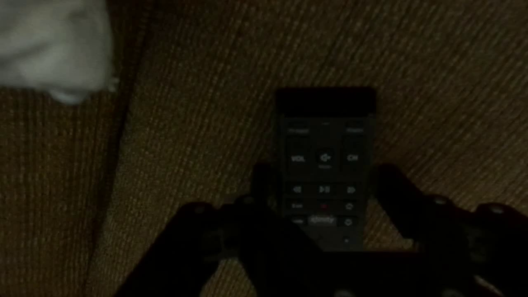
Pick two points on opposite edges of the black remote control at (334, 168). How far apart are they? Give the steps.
Physical size ≈ 4.2 cm
Endpoints: (279, 170), (369, 168)
Apparent size = √((369 - 279)² + (170 - 168)²) = 90 px
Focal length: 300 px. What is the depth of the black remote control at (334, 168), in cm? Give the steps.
Distance = focal length × physical size / apparent size = 300 × 4.2 / 90 = 14.0 cm
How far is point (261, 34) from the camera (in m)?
0.138
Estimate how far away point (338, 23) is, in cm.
13.2
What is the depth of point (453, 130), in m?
0.148
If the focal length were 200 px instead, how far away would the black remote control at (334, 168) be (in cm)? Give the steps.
Distance = focal length × physical size / apparent size = 200 × 4.2 / 90 = 9.3 cm
